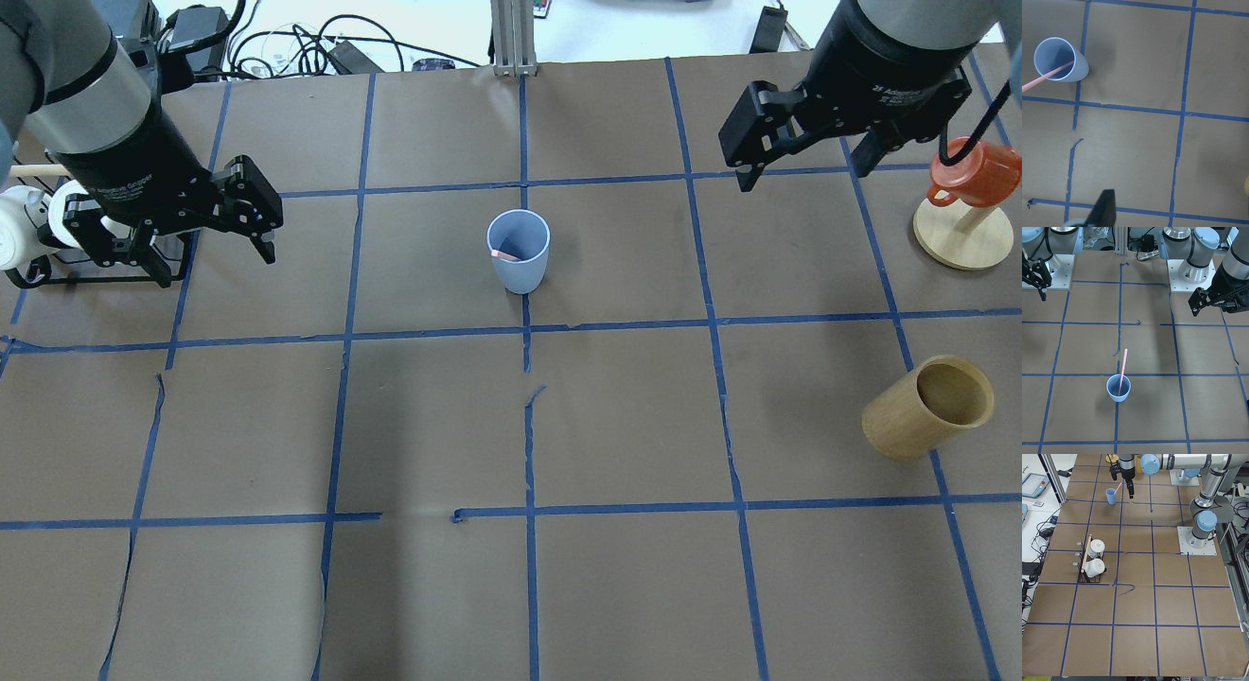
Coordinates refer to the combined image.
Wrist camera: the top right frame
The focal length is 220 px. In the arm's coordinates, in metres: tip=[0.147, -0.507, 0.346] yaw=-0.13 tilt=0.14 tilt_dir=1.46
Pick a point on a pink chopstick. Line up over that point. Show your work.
Pink chopstick: pixel (1040, 79)
Going straight down, the gripper lands at: (1170, 143)
Gap right in the picture ~ -0.224 m
Gap up in the picture ~ 0.129 m
Picture right, in the arm's axes = (cos(yaw), sin(yaw)) = (cos(-0.13), sin(-0.13)) = (0.992, -0.130)
Picture up, in the arm's axes = (-sin(yaw), cos(yaw)) = (0.130, 0.992)
Move = gap right * picture right + gap up * picture up = -0.224 * (0.992, -0.130) + 0.129 * (0.130, 0.992) = (-0.205, 0.157) m
Target = tip + move = (0.147, -0.507) + (-0.205, 0.157) = (-0.058, -0.350) m
Length of the move = sqrt((-0.205)**2 + 0.157**2) = 0.258 m
Lined up to begin with (within 0.02 m)? 0.258 >= 0.02, so no
